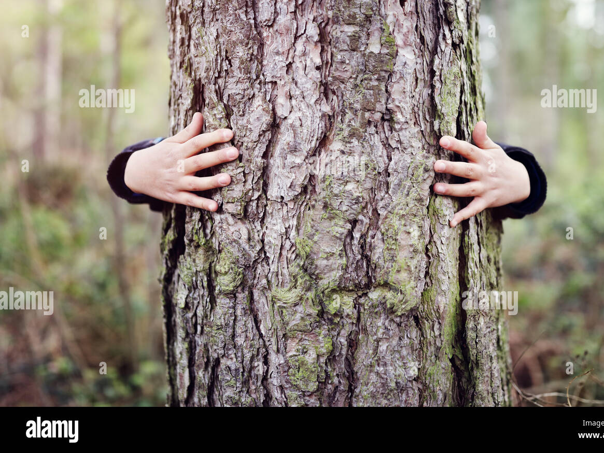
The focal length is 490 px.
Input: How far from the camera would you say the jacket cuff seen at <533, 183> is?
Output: The depth is 62.6 cm.
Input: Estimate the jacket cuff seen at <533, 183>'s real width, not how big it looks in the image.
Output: My estimate is 8.3 cm.
